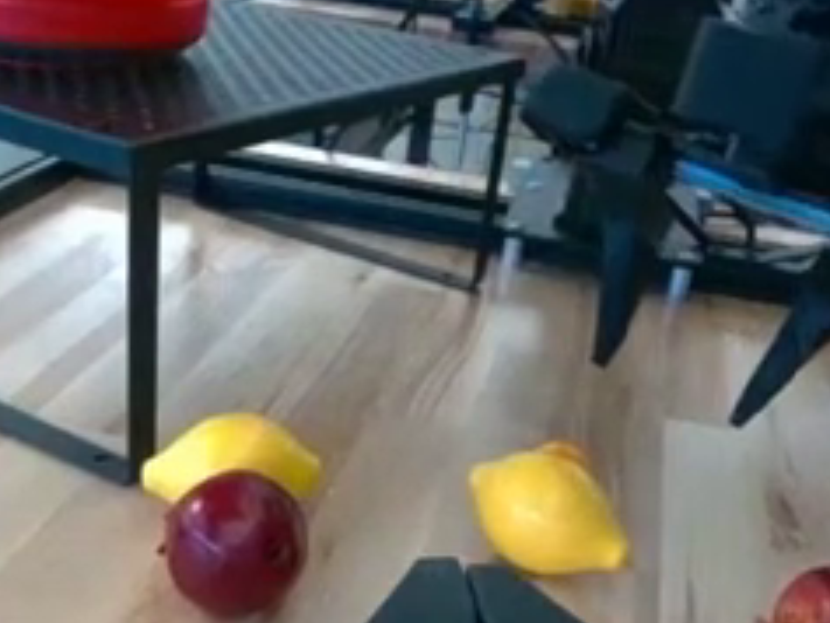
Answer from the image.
Bucketing x into two bins where bin 0 is the right half, which does the yellow lemon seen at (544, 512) fall in, column 1 or column 0?
(1) column 1 (2) column 0

2

If only the right half of the picture were kept, would the yellow lemon be cropped out?
(1) no (2) yes

1

